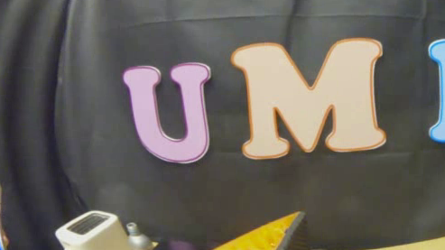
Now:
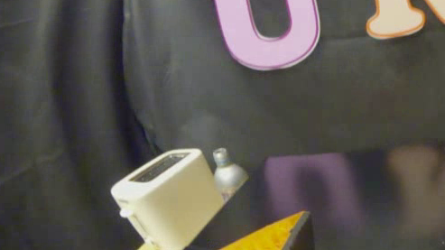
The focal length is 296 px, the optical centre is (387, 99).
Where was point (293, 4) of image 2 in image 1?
[189, 116]
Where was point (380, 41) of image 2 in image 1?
[254, 159]
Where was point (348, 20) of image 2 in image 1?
[231, 137]
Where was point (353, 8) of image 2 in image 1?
[234, 129]
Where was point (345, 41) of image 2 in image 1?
[228, 154]
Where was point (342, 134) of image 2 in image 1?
[222, 222]
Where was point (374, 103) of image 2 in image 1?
[246, 203]
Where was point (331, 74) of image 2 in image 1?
[214, 177]
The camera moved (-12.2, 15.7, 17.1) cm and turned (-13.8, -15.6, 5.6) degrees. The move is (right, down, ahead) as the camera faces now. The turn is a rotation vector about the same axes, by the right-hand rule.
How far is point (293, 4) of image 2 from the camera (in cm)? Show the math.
Same point in image 1: (189, 116)
Lens distortion: too large to triangulate
Depth ~ 59.9 cm
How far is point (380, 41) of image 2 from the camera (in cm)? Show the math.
Same point in image 1: (254, 159)
Lens distortion: too large to triangulate
Depth ~ 61.8 cm
